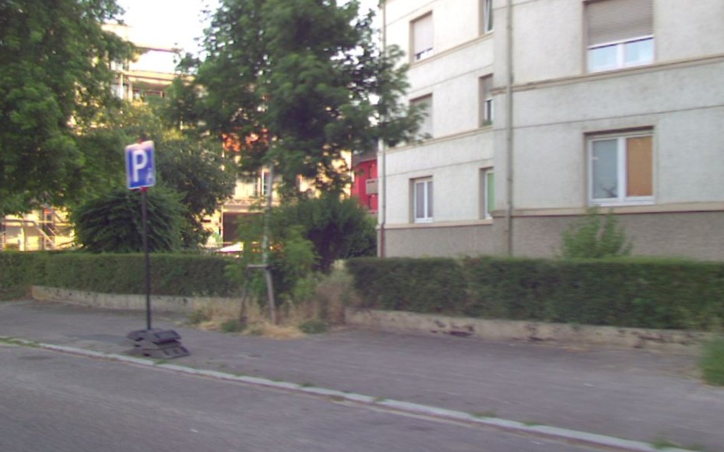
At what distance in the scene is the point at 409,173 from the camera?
29605 millimetres

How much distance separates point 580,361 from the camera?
9.64m

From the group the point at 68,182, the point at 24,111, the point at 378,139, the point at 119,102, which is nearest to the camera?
the point at 378,139

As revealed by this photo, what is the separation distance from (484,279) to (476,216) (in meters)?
14.3

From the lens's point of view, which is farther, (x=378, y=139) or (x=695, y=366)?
(x=378, y=139)

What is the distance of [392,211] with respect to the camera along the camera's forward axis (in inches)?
1208

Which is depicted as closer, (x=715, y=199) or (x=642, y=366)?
(x=642, y=366)

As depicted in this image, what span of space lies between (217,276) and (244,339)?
3.63 m

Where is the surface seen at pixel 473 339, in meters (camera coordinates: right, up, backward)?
(1.66, -1.66, -11.53)

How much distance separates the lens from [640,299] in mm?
10061

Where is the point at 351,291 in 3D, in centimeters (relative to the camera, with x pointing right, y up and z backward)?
(-20, -121, -1461)

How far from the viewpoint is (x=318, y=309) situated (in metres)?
13.3

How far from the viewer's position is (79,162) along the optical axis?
1850 centimetres

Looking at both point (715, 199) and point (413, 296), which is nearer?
point (413, 296)

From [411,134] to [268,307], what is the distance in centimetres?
379

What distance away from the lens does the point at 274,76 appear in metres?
11.4

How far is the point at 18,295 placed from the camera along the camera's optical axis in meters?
20.2

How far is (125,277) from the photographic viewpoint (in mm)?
17387

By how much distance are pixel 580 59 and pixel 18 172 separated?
14.8 m

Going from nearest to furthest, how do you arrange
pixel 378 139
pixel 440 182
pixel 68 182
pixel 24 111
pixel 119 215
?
pixel 378 139, pixel 24 111, pixel 68 182, pixel 119 215, pixel 440 182

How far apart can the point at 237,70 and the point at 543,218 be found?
352 inches

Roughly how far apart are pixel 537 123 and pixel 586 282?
8.76 meters

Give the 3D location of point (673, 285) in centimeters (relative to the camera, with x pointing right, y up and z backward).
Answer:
(393, -73, -986)
